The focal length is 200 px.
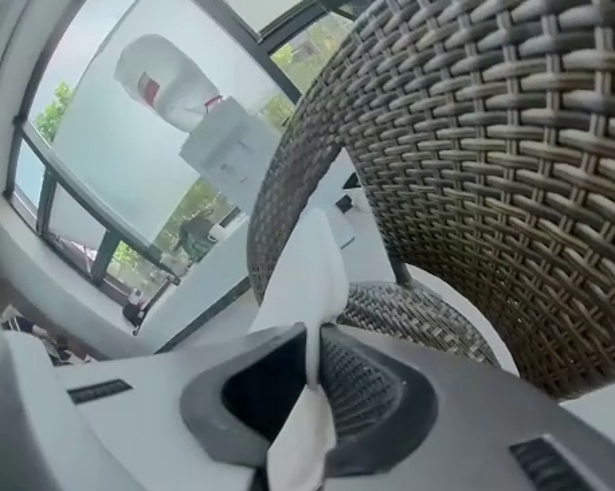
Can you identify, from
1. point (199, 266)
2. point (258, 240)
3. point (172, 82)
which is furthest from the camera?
point (199, 266)

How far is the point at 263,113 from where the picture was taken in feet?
3.568

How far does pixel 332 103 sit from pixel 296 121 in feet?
0.201

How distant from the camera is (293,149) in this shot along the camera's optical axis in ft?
0.787

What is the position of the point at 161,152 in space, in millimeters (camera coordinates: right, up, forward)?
(-1030, 625, 1150)

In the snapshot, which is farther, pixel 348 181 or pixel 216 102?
pixel 348 181

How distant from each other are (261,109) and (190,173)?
0.677 m

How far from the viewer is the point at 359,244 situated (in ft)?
3.167

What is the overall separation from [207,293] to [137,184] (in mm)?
986

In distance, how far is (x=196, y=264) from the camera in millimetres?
1368

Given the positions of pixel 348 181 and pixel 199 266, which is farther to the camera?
pixel 199 266

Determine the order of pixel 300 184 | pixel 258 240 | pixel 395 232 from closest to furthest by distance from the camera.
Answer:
pixel 395 232, pixel 300 184, pixel 258 240

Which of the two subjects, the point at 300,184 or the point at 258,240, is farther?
the point at 258,240

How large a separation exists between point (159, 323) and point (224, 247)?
114.0 cm

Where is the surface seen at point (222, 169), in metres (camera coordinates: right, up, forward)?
(-0.336, 0.290, 0.720)

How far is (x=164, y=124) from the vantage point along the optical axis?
1.050 meters

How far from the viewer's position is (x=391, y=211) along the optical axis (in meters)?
0.210

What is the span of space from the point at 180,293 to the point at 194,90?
4.470 ft

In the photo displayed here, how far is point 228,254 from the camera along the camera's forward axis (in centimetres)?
126.6

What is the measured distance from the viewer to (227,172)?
0.732 metres

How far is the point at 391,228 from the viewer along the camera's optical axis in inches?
8.98

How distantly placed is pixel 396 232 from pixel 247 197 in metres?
0.711

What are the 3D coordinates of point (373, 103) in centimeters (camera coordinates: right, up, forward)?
(5.6, 12.0, 14.1)
